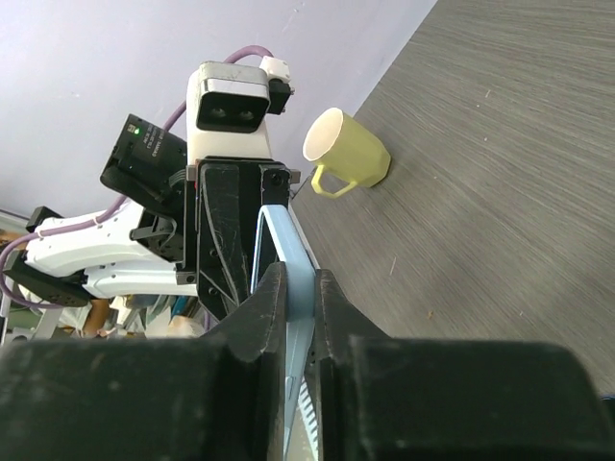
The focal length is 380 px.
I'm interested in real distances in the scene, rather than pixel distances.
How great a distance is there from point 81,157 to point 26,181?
0.365 feet

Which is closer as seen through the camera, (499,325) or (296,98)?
(499,325)

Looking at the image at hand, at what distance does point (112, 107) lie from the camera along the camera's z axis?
64.5 cm

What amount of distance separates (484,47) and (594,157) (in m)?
0.237

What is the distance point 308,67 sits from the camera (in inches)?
27.04

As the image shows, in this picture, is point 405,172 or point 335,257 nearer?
point 405,172

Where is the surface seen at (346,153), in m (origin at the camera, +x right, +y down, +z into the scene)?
(0.050, -0.102, 0.502)

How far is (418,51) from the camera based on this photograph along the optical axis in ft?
1.981

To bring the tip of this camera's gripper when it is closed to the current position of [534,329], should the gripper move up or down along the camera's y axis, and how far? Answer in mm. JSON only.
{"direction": "down", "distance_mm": 68}

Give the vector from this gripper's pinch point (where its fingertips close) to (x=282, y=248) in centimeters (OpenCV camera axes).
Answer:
(-0.8, -1.1, 0.3)

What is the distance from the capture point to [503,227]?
379 mm

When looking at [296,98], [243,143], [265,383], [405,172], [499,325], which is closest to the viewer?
[265,383]

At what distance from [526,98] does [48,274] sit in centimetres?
59.9

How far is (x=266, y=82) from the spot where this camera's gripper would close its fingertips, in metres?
0.140

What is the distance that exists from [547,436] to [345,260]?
532 mm

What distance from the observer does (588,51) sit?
14.81 inches

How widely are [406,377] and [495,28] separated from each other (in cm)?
58.4

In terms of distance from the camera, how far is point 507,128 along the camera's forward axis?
0.418 metres

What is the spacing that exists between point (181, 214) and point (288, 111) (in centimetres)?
43.6

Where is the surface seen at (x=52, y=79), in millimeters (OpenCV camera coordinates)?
(-412, -243, 598)

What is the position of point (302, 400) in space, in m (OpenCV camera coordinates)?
(-0.009, 0.235, 0.519)

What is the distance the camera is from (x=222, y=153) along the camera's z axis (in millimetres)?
253

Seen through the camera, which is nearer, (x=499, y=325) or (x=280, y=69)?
(x=280, y=69)

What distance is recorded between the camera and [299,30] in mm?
646

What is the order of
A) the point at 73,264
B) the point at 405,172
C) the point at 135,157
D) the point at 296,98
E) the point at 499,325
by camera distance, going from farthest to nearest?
the point at 296,98 > the point at 405,172 > the point at 73,264 > the point at 499,325 > the point at 135,157

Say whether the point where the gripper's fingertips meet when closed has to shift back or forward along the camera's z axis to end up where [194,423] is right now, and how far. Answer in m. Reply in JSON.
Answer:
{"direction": "back", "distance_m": 0.115}

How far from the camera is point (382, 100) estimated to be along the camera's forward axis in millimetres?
634
